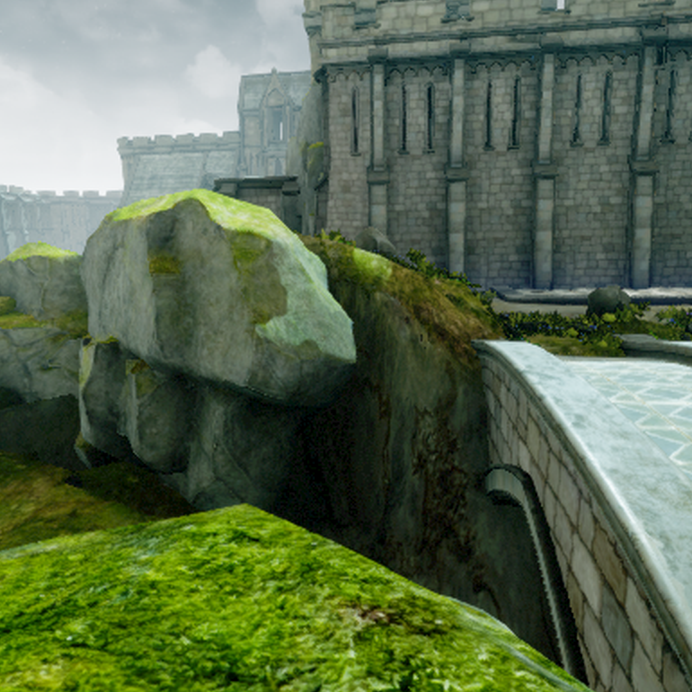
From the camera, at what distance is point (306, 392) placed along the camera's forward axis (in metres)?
10.1

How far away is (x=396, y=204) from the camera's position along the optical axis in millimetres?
22985

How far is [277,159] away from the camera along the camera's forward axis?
68355mm

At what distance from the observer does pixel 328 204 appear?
23225 mm

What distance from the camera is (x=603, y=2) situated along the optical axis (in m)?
21.0

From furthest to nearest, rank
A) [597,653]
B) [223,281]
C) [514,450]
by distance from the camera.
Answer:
[223,281]
[514,450]
[597,653]

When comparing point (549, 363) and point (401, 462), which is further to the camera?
point (401, 462)

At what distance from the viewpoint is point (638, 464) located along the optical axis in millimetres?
5072

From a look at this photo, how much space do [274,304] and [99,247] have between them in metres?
5.56

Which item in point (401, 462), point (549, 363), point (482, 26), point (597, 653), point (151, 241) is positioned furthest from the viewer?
point (482, 26)

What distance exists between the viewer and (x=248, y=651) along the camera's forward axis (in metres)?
0.91

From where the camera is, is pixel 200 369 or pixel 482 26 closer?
pixel 200 369

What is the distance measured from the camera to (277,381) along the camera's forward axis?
952 cm

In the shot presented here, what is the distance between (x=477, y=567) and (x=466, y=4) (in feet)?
104

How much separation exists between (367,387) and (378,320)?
145 cm

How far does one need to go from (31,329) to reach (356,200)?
507 inches

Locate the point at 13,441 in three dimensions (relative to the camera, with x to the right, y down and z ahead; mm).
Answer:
(-9209, 2613, 15358)

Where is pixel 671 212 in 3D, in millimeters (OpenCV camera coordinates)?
(12069, -4999, 22233)

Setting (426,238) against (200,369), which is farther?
(426,238)

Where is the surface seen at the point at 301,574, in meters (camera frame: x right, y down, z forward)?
(-0.09, 0.43, 1.07)

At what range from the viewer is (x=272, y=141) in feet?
224

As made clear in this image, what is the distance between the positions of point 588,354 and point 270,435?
679 centimetres

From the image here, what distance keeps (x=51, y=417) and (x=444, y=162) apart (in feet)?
54.8
